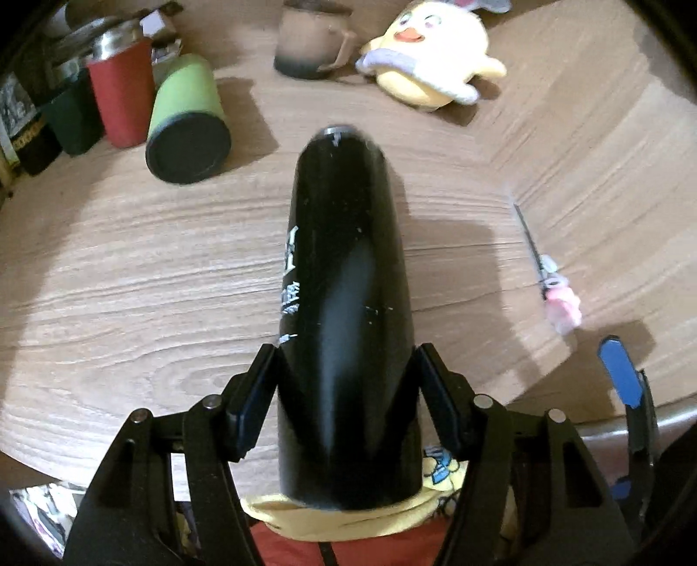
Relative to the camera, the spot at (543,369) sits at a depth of 0.19 m.
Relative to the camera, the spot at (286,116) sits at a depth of 0.24 m.
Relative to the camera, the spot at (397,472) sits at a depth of 0.07 m.
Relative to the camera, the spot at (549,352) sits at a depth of 0.20 m.
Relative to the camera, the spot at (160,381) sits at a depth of 0.12 m.
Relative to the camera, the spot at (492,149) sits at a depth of 0.30 m.
